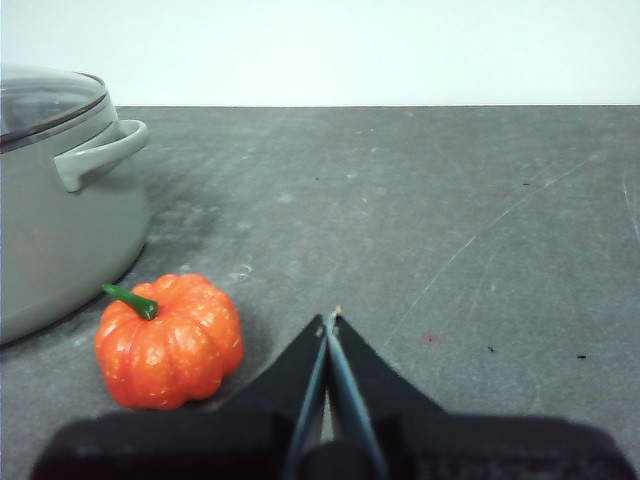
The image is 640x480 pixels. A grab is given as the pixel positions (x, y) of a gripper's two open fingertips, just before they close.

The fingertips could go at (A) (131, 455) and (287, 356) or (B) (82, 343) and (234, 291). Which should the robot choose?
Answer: B

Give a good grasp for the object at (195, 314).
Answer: [[86, 367], [245, 307]]

